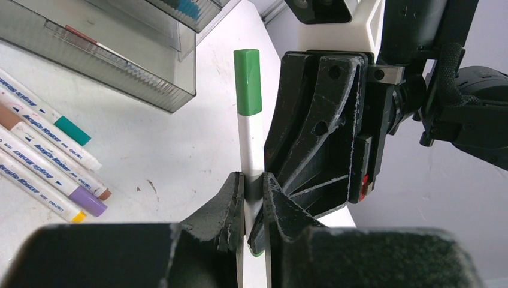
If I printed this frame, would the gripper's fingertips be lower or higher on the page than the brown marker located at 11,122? The gripper's fingertips are lower in the frame.
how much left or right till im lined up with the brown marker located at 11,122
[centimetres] 19.9 cm to the left, roughly.
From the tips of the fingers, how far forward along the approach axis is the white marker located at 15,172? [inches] Close to 1.1 in.
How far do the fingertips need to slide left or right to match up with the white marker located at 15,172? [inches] 7.3 in to the left, approximately.
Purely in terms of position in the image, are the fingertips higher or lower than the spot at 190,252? In the image, the fingertips appear higher than the spot at 190,252.
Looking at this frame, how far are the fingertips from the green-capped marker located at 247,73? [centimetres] Around 6.0 cm to the green-capped marker located at 247,73.
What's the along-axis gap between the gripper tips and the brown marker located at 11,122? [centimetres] Still 6.6 cm.
